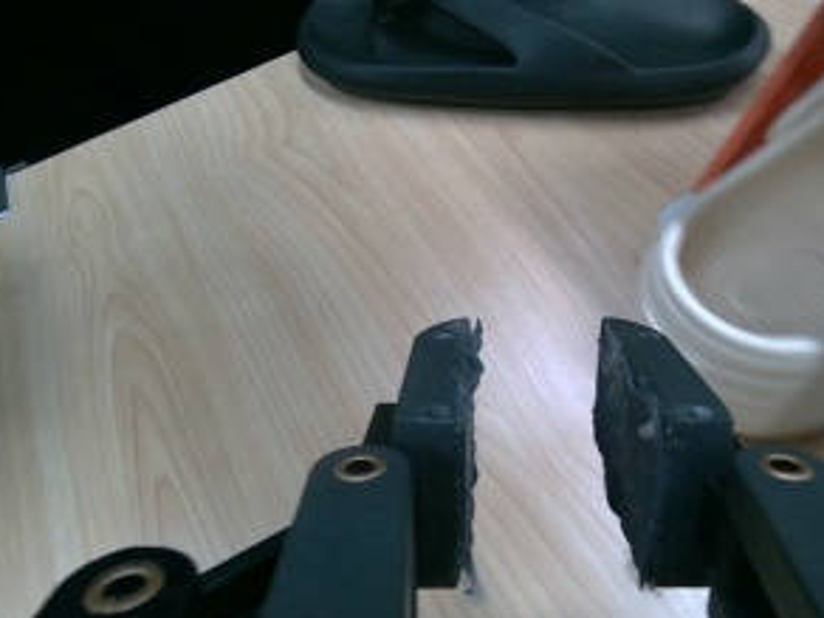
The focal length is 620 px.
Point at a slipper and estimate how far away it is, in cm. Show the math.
Position in the image: (464, 52)
Endpoints: (300, 55), (763, 55)
Span in the image = 763 - 300 = 463 px
Real span: about 26.9 cm
Depth = focal length * real span / span in the image = 620 * 26.9 / 463 = 36.0 cm
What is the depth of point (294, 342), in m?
0.279
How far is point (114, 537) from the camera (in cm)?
23.8
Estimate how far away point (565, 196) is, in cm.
30.9
